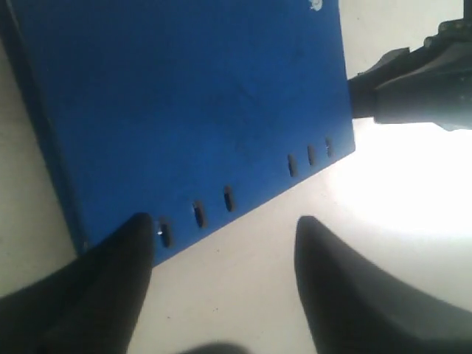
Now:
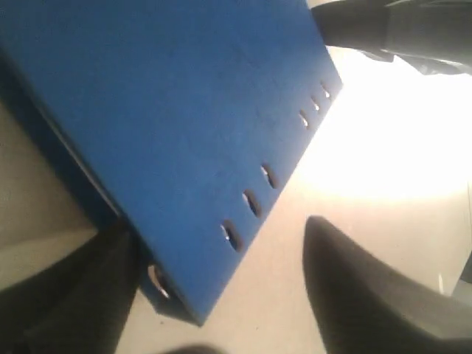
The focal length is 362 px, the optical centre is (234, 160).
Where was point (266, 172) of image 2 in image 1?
moved
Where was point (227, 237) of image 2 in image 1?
moved
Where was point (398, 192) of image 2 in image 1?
[421, 225]
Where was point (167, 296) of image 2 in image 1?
moved
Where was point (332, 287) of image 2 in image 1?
on the gripper
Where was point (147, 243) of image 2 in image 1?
moved
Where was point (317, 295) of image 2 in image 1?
on the gripper
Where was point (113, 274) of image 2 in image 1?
on the gripper
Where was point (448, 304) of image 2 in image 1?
on the gripper
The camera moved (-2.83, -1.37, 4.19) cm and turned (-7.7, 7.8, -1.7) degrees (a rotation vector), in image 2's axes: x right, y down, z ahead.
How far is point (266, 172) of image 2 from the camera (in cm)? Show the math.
In image 1: it moved, so can't triangulate
Estimated depth ≈ 15.5 cm
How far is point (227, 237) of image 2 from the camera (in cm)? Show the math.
In image 1: it moved, so can't triangulate
Estimated depth ≈ 13.2 cm
